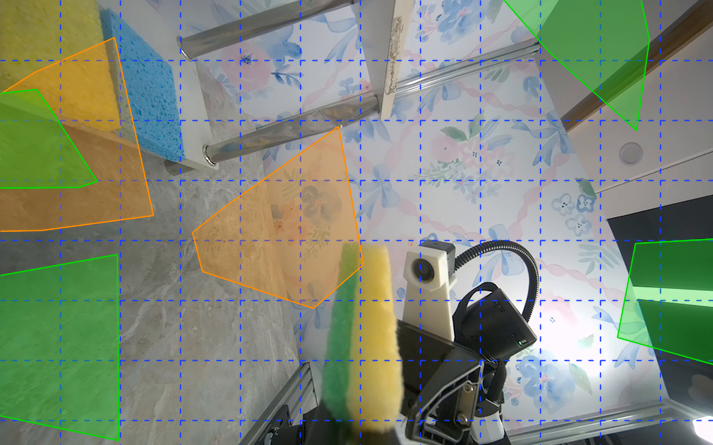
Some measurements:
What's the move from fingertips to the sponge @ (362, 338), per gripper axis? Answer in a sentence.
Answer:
Move the gripper 4 mm to the right, 27 mm up and 8 mm back.
